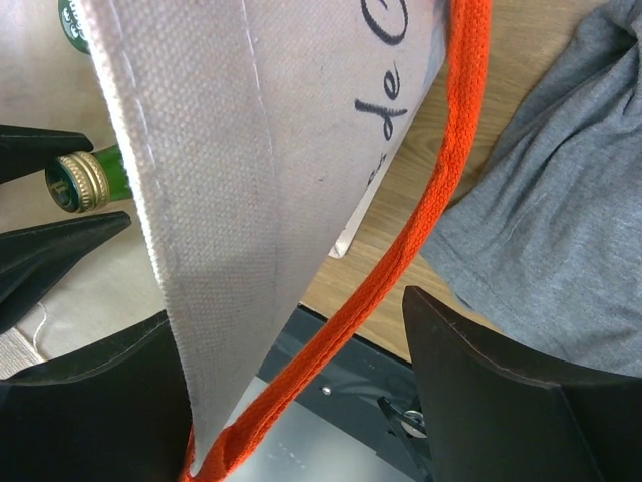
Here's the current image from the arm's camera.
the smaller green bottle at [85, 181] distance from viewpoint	179 millimeters
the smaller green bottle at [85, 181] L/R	Left
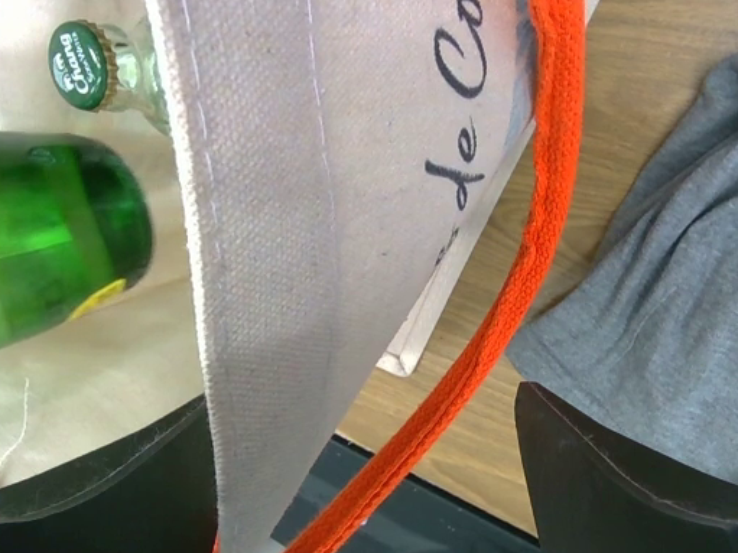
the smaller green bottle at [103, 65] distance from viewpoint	180 millimeters
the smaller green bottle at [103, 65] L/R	Left
